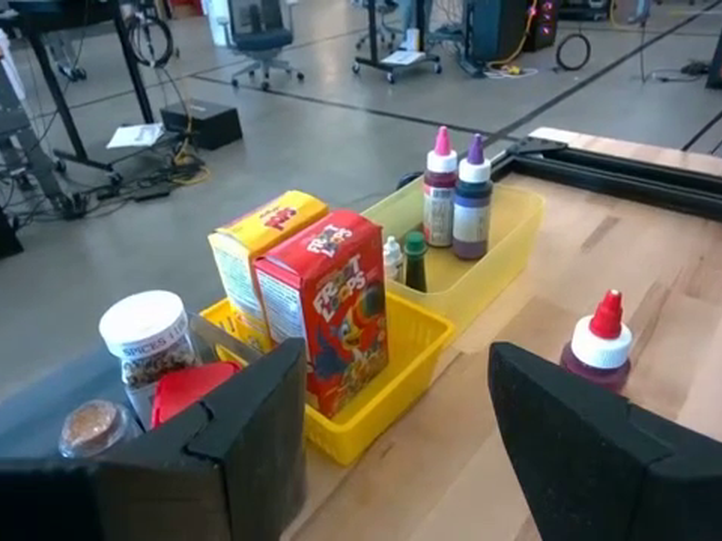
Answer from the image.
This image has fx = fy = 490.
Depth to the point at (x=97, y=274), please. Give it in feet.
Approx. 6.8 ft

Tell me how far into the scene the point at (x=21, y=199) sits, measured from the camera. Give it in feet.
Approx. 8.7 ft

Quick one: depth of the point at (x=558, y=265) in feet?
Approx. 1.5 ft

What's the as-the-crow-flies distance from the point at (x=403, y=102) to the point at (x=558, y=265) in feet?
Approx. 11.3 ft

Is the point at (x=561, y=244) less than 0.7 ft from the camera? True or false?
False

